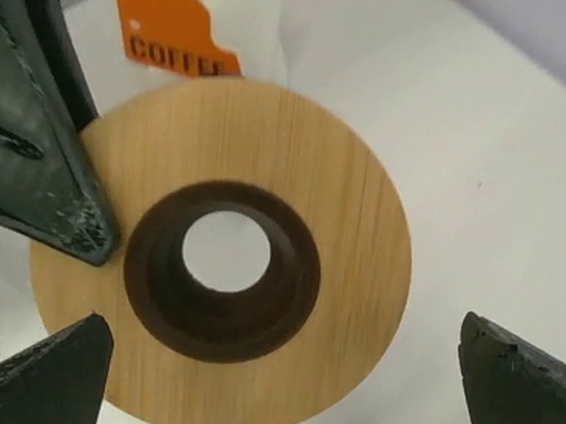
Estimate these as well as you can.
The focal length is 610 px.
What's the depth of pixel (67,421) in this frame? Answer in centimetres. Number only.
11.8
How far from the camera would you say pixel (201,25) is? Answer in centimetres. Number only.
55.2
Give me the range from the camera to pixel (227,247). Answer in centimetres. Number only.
53.0
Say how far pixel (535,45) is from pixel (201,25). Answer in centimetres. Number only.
35.3
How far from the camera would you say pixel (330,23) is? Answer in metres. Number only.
0.658
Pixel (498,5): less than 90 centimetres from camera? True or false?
True.
